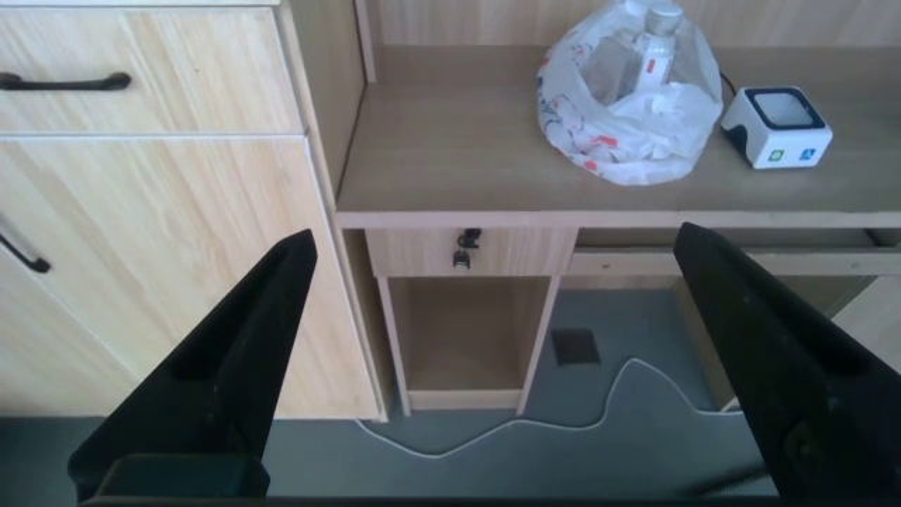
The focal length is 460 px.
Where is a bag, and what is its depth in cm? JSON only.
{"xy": [637, 138], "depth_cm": 51.3}
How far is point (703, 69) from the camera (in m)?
0.56
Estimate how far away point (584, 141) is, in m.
0.54
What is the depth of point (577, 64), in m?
0.56
